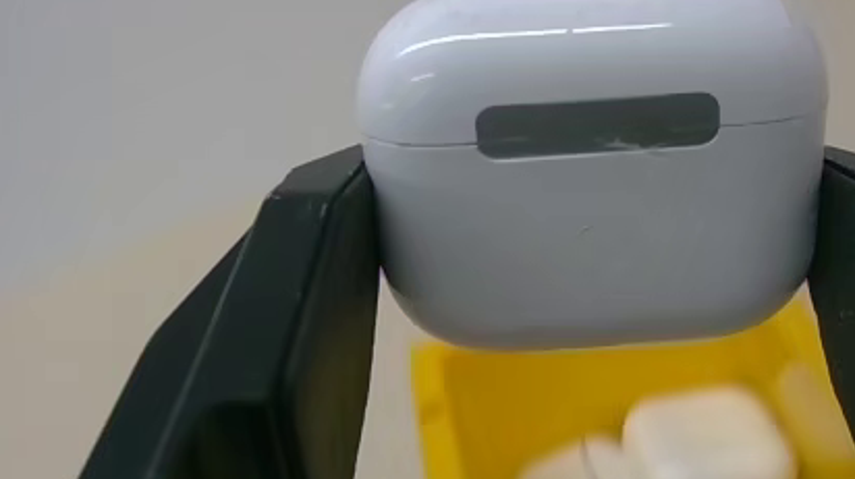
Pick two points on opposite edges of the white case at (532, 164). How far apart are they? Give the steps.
Real size ≈ 4.7 cm
Edges: (373, 176), (820, 143)
Size in pixels = √((820 - 373)² + (176 - 143)²) = 448 px
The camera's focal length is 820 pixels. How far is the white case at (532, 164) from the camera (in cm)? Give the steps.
Depth = focal length × real size / size in pixels = 820 × 4.7 / 448 = 8.6 cm
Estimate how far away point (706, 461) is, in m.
0.251
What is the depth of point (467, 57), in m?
0.083
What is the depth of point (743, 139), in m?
0.083
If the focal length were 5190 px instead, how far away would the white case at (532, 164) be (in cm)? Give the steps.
Depth = focal length × real size / size in pixels = 5190 × 4.7 / 448 = 54.4 cm
